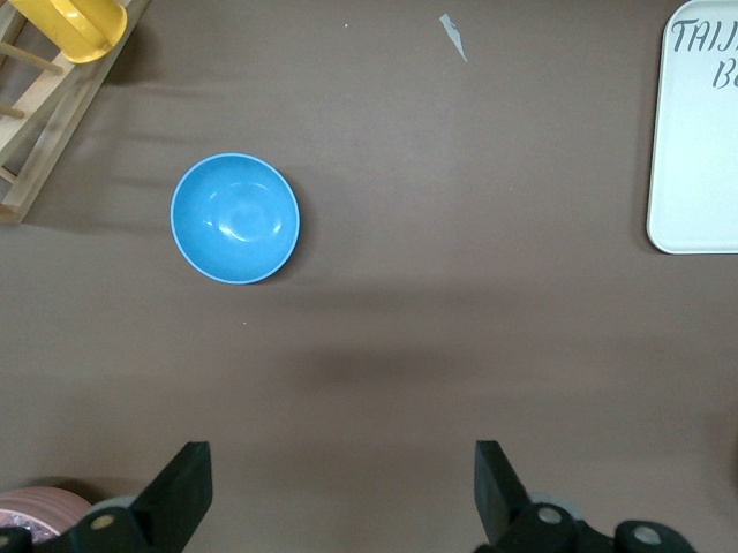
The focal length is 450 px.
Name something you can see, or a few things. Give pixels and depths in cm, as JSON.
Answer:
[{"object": "blue bowl", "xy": [234, 218], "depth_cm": 50.1}]

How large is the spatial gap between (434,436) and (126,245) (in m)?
0.433

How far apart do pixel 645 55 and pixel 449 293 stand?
33.1 cm

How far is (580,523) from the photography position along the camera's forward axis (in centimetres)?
10.0

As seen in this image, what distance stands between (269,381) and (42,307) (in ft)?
0.947

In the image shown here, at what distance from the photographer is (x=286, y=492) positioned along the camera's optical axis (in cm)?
56.6

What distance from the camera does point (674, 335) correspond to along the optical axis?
524 millimetres

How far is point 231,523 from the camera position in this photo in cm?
57.5

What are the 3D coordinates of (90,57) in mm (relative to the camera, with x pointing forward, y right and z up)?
(422, -269, 215)

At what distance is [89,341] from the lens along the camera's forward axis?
0.540 meters

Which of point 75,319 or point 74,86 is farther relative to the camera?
point 75,319

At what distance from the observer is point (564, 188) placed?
0.499 metres

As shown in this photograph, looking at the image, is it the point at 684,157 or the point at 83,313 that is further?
the point at 83,313

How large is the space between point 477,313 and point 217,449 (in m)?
0.365

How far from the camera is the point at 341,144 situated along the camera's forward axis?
0.497 metres

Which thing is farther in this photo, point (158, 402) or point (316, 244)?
point (158, 402)

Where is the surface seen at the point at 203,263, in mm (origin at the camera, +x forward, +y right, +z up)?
(481, -183, 20)

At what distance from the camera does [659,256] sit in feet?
1.671
